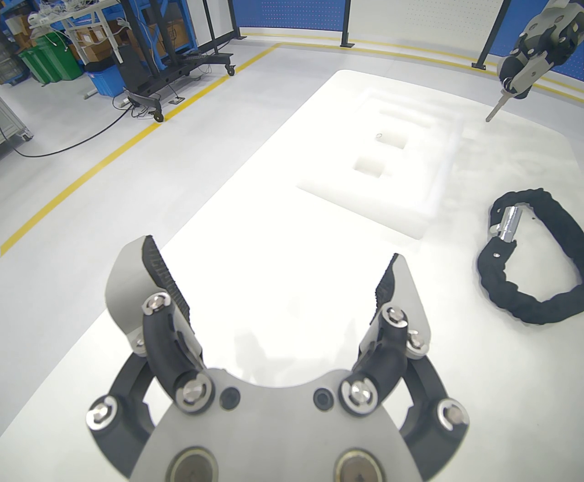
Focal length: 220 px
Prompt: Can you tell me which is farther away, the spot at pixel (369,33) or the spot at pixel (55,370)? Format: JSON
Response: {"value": "spot at pixel (369,33)"}

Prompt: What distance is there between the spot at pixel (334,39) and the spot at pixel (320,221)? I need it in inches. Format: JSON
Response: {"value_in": 131}

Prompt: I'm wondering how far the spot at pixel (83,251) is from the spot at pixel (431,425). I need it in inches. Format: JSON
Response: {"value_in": 57}

